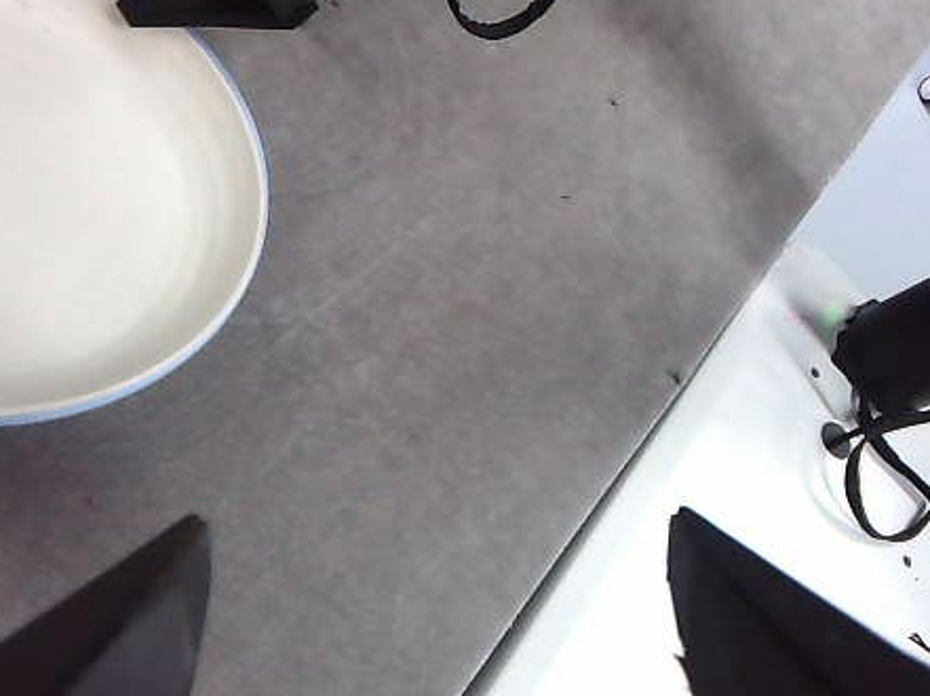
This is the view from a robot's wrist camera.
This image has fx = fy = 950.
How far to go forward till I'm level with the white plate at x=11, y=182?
21.8 cm.
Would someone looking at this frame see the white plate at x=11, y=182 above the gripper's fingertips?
Yes.
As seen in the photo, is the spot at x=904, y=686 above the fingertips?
No.
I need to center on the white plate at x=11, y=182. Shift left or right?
Left.
